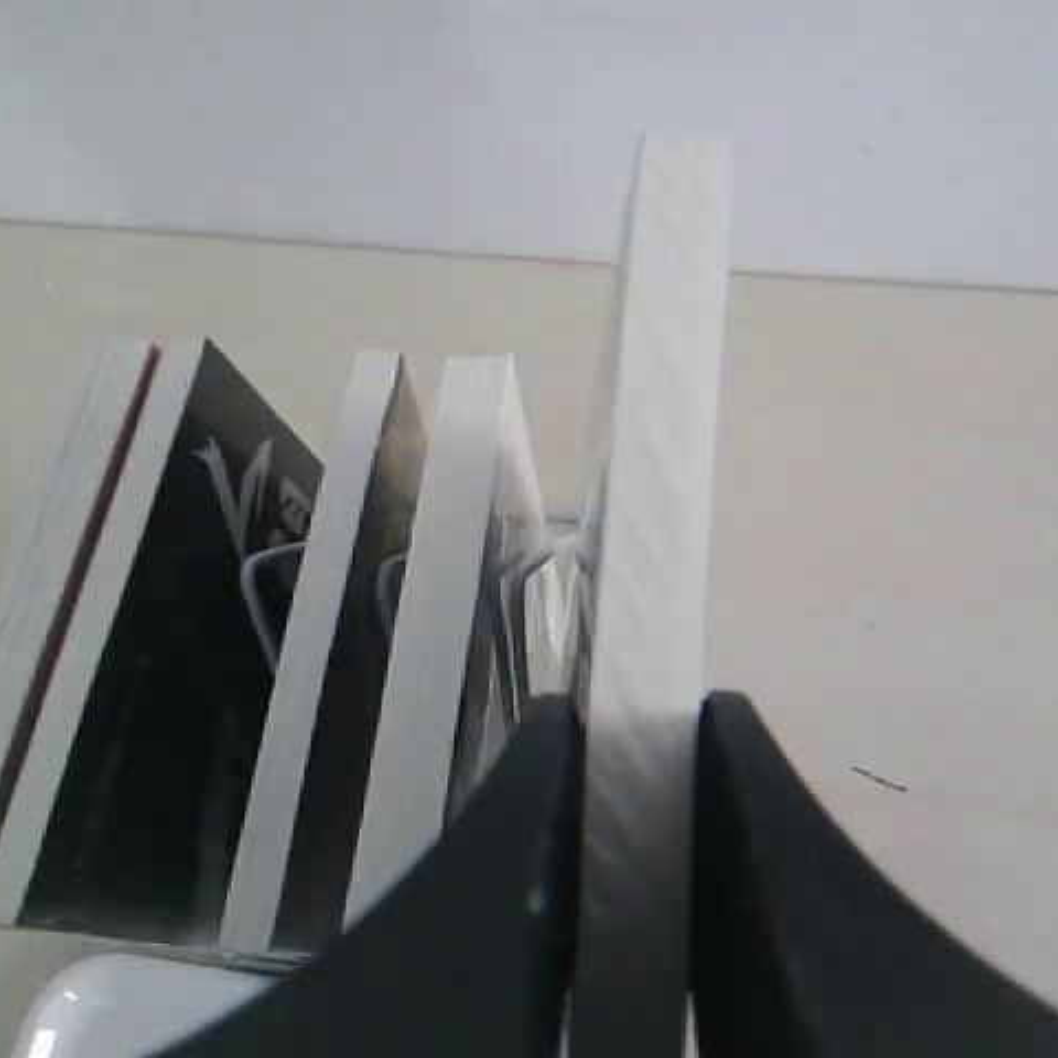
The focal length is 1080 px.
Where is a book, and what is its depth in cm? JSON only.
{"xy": [120, 825], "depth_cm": 26.3}
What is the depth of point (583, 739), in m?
0.10
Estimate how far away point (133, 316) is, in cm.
55.6
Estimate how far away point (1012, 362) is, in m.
0.50
